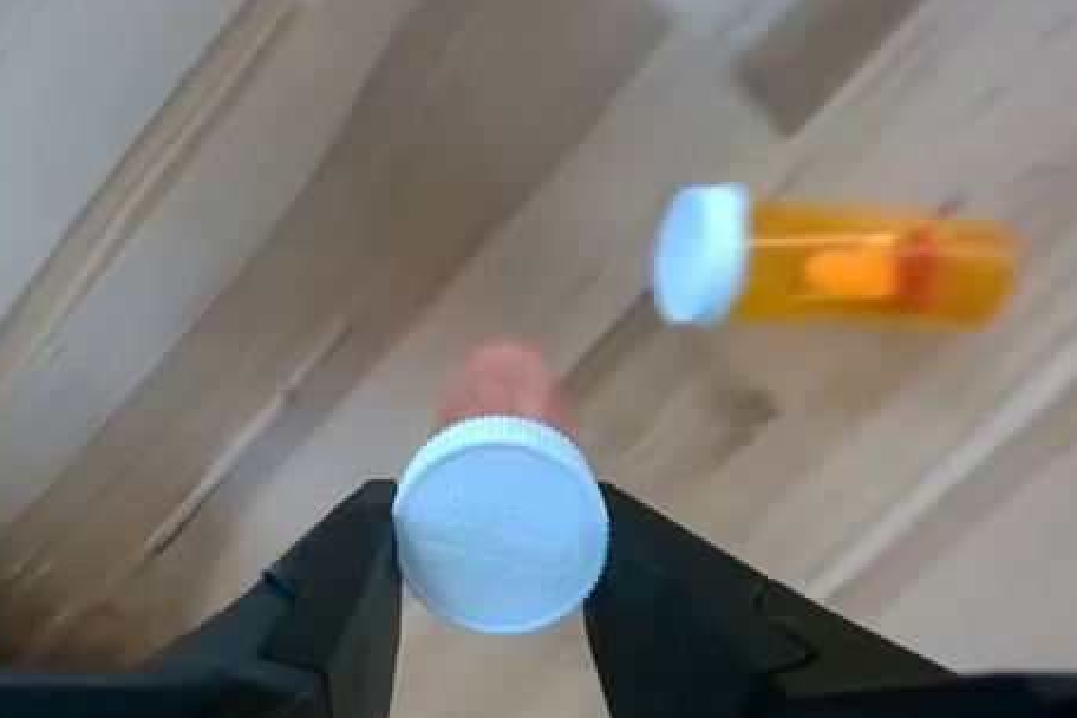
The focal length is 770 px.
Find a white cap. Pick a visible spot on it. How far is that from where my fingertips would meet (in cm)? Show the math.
Where the fingertips would meet: at (503, 520), depth: about 11.0 cm
White cap: at (504, 523), depth: about 9.3 cm
Forward = object depth - fingertip depth = 9.3 - 11.0 = -1.7 cm
Right of the fingertips: about -0.1 cm
Down from the fingertips: about -0.3 cm
Total distance = sqrt(forward^2 + right^2 + down^2) = sqrt((-1.7)^2 + (-0.1)^2 + (-0.3)^2) = 1.7 cm
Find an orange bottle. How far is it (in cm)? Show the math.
Position in the image: (818, 242)
Opposite edges: (658, 253), (1017, 259)
Span in the image = sqrt((1017 - 658)^2 + (259 - 253)^2) = 359 px
True span: about 6.9 cm
Depth = focal length * true span / span in the image = 770 * 6.9 / 359 = 14.8 cm
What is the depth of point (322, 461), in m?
0.178
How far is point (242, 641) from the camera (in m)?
0.062
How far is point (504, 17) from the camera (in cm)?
15.3
